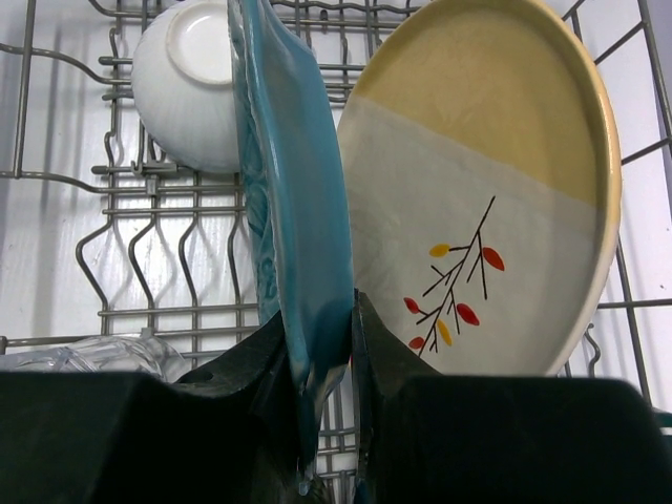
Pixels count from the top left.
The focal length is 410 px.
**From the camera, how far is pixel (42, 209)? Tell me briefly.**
Depth: 28.4 centimeters.

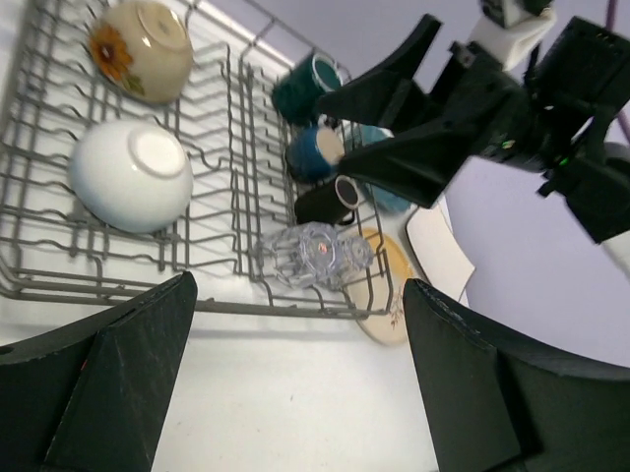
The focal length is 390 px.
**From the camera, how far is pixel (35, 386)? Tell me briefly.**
Depth: 6.5 centimeters.

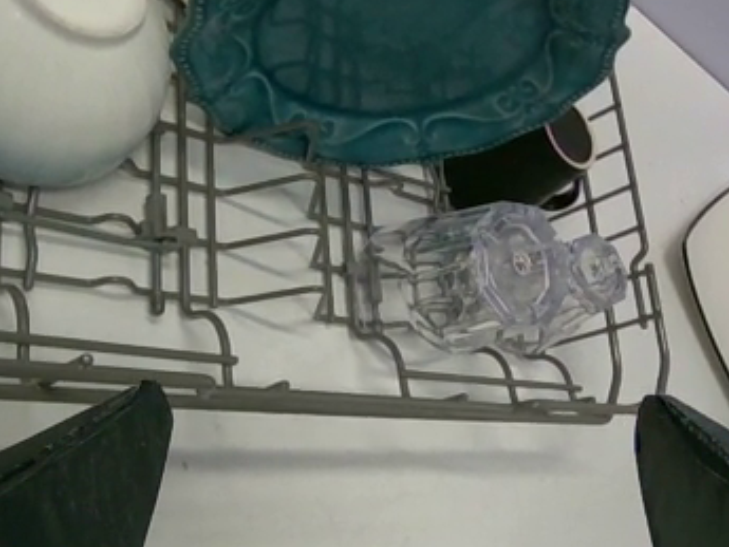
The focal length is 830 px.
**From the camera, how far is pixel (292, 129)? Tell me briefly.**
Depth: 44.1 centimeters.

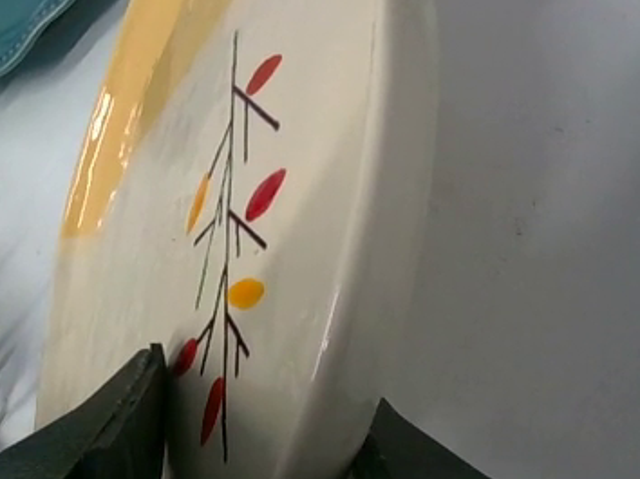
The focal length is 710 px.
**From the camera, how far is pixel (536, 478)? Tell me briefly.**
Depth: 17.3 centimeters.

